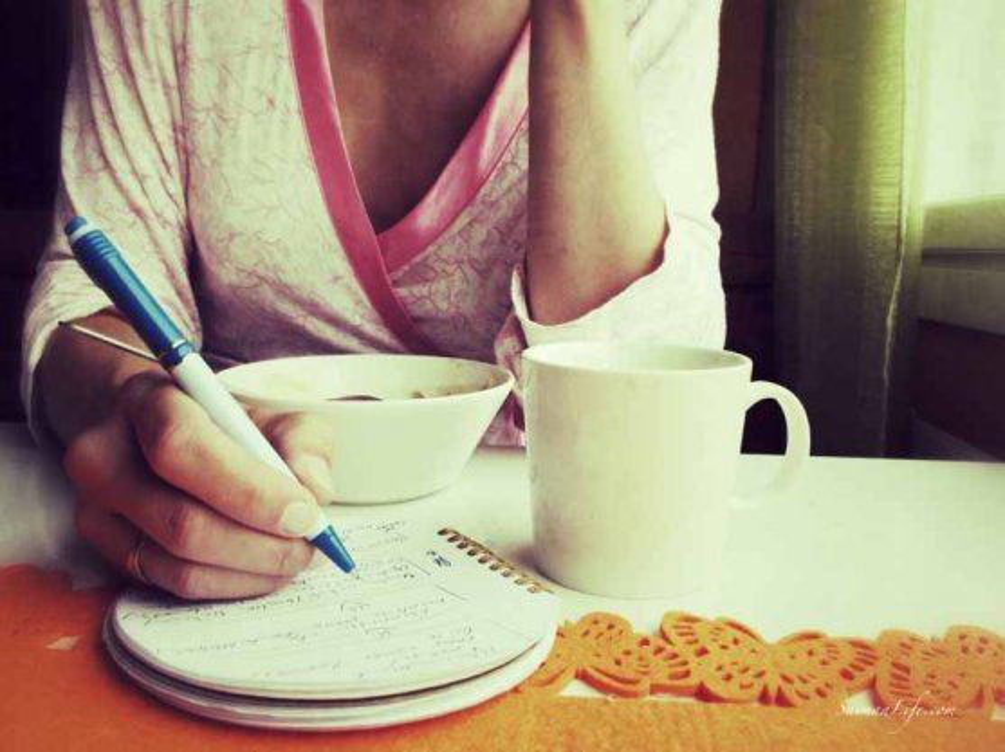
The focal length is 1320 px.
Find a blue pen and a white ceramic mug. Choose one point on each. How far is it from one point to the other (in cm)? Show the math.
Blue pen: pixel (183, 361), depth ≈ 44.9 cm
White ceramic mug: pixel (641, 462), depth ≈ 45.6 cm
Gap across the image ≈ 16.0 cm
Depth gap = 45.6 - 44.9 = 0.7 cm
Total distance = sqrt(gap across the image^2 + depth gap^2) = sqrt(16.0^2 + 0.7^2) = 16.0 cm
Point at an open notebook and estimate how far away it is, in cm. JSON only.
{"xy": [347, 637], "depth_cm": 41.7}
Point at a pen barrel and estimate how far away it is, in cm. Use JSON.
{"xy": [130, 296], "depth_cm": 44.8}
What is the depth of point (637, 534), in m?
0.47
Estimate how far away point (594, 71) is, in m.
0.65
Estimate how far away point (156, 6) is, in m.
0.76
